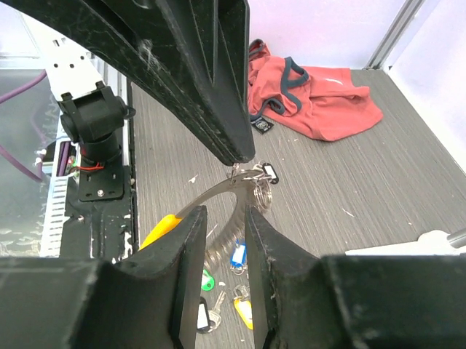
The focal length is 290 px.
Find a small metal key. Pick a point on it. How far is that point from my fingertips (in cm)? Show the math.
Where the fingertips would meet: at (224, 212), depth ≈ 14.9 cm
Small metal key: at (214, 314), depth ≈ 39.7 cm
Ahead = object depth - fingertip depth = 39.7 - 14.9 = 24.8 cm
Right of the fingertips ≈ -1.8 cm
Down from the fingertips ≈ 17.3 cm
Straight-line distance = √(ahead² + right² + down²) = √(24.8² + (-1.8)² + 17.3²) = 30.3 cm
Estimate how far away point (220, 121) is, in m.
0.120
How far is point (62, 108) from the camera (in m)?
0.395
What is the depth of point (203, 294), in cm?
41.0
